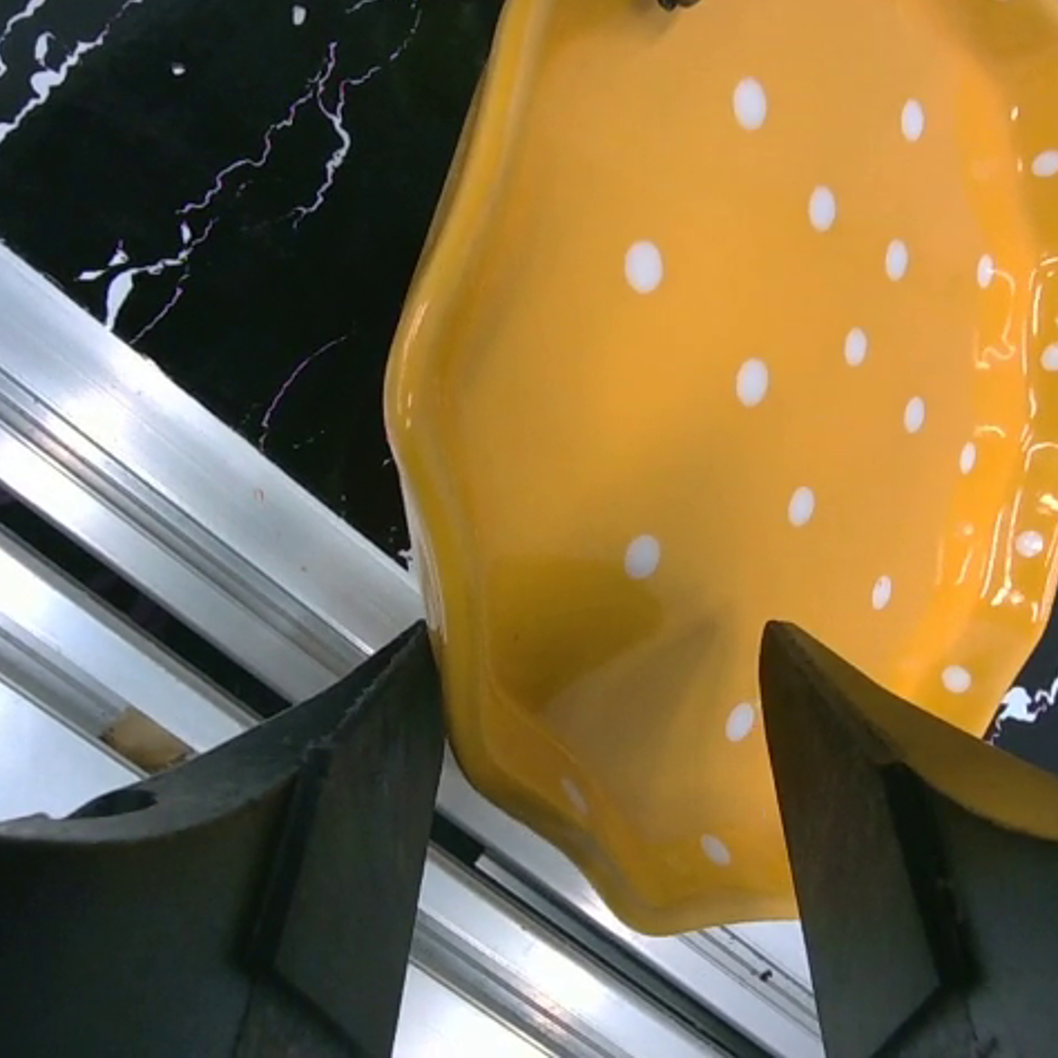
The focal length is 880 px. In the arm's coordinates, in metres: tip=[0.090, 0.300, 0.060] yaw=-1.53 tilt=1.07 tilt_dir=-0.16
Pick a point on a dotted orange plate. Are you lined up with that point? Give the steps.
Dotted orange plate: pixel (746, 356)
Spot straight below the gripper: (603, 645)
Gap right in the picture ≈ 0.023 m
Gap up in the picture ≈ 0.050 m
Picture right, in the arm's axes = (cos(yaw), sin(yaw)) = (cos(-1.53), sin(-1.53)) = (0.041, -0.999)
Picture up, in the arm's axes = (-sin(yaw), cos(yaw)) = (0.999, 0.041)
Move = gap right · picture right + gap up · picture up = 0.023 · (0.041, -0.999) + 0.050 · (0.999, 0.041) = (0.051, -0.021) m
Goal = tip + move = (0.090, 0.300) + (0.051, -0.021) = (0.141, 0.279) m
Distance to move = √(0.051² + (-0.021)²) = 0.055 m
Lined up (within 0.02 m)? 0.055 ≥ 0.02, so no
